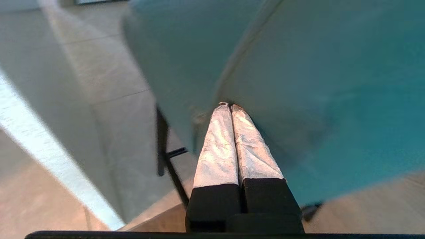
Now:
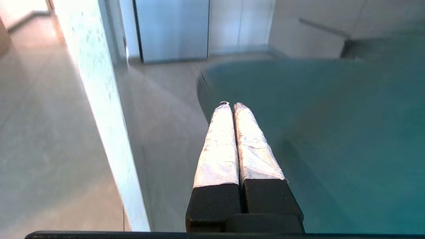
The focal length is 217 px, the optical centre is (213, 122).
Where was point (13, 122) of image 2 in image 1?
out of view
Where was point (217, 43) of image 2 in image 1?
out of view
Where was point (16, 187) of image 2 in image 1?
out of view
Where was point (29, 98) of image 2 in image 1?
out of view
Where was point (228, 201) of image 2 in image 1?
on the gripper
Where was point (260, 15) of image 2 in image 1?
out of view
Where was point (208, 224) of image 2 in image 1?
on the gripper
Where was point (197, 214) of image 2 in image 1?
on the gripper
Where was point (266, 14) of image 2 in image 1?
out of view
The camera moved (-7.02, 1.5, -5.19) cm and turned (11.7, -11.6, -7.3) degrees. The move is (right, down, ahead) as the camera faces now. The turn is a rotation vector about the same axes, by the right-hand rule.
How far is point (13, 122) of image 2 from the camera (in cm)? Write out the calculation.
Same point in image 1: out of view, so can't triangulate
Depth by eye ~ 123.4 cm
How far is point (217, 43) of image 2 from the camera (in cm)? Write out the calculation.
Same point in image 1: out of view, so can't triangulate
Depth by eye ~ 225.1 cm
